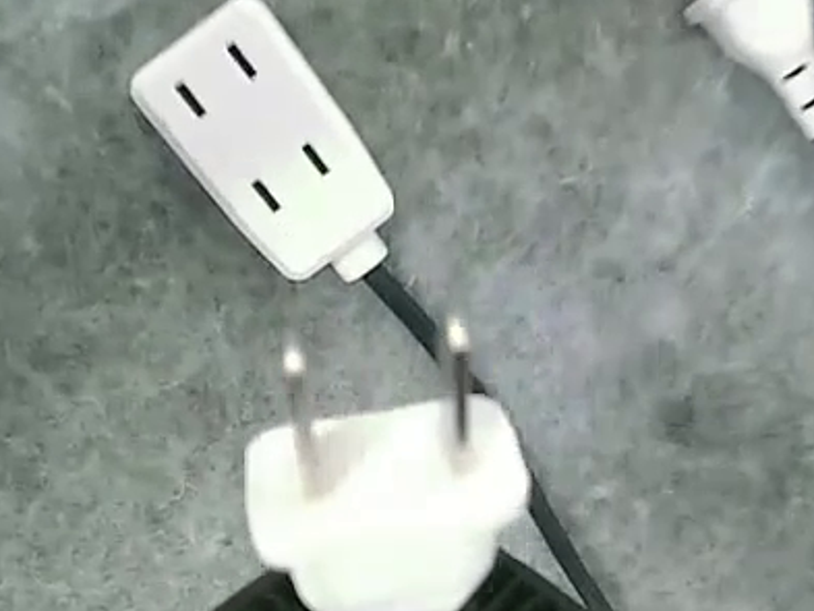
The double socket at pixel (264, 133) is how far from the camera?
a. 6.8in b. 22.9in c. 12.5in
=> a. 6.8in
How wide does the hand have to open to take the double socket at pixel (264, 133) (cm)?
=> 2.9cm
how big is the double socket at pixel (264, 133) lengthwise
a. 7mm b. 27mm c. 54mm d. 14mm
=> c. 54mm
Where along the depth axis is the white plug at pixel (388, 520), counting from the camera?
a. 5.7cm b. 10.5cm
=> b. 10.5cm
